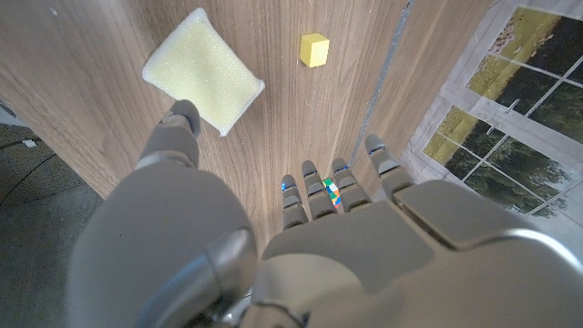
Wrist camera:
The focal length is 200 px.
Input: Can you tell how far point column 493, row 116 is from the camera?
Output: 460 mm
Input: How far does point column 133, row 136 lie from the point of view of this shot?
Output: 228 mm
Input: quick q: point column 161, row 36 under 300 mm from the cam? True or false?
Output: True
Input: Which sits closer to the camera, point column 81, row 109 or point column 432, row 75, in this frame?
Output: Point column 81, row 109
